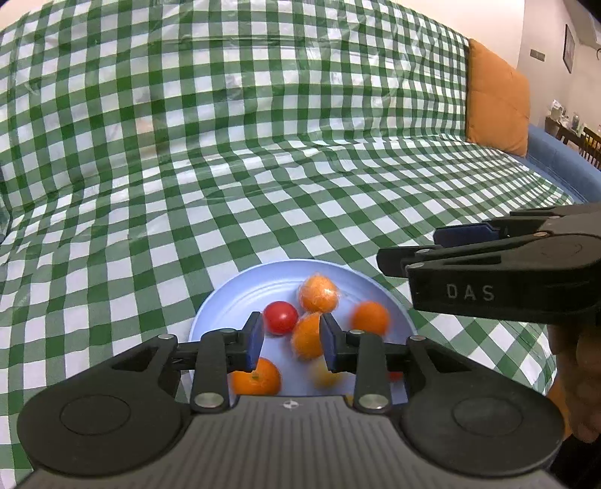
Operator: How far is the spot at [334, 291] from where the picture was taken? (Unit: inches) Roughly is fine. Say it as you would aloud.
Robot: Ten inches
Operator: Which is nearer to the camera, would you say: the spot at [54, 295] or the spot at [74, 252]?
Robot: The spot at [54, 295]
Operator: How far does the spot at [385, 294] lie from the point of view of this shot? (Unit: inches) Roughly is fine. Say it as you would aloud.
Robot: Ten inches
Operator: If I drew a straight line from the spot at [74, 252] to the spot at [400, 145], how long would it be? (Unit: inches) Roughly is fine. Say it as you would aloud.
Robot: Twenty-eight inches
Operator: what's the real distance the spot at [54, 295] to the spot at [182, 104]
(Unit: inches) Roughly is fine. Say it as you would aloud.
Robot: Fifteen inches
Operator: What's the camera-distance offset of the spot at [400, 145] beyond the spot at [214, 88]? (Unit: inches) Roughly is fine. Say it as you would aloud.
Robot: Seven inches
Operator: Estimate depth: the spot at [182, 104]. (Unit: inches) Roughly is fine. Say it as you would aloud.
Robot: Seventeen inches
